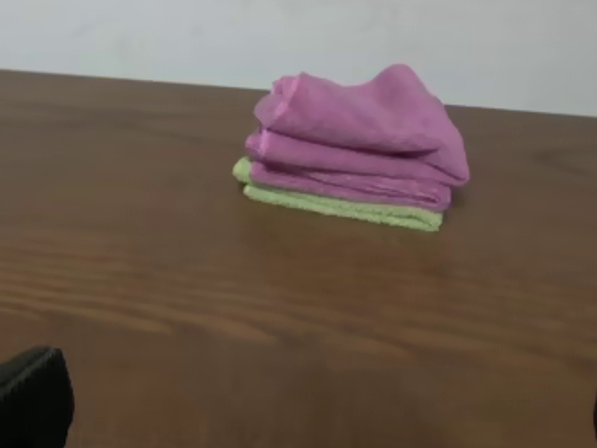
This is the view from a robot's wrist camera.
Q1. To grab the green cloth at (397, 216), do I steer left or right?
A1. right

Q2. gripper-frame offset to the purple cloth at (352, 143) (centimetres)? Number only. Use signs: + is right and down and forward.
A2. (1.7, 8.7, 30.3)

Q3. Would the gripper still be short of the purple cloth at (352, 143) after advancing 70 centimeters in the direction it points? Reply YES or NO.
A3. NO.

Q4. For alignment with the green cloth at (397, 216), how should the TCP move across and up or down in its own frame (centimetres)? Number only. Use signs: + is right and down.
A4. (5.0, 13.9)

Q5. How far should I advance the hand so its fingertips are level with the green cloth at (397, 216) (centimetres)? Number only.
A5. 29.1

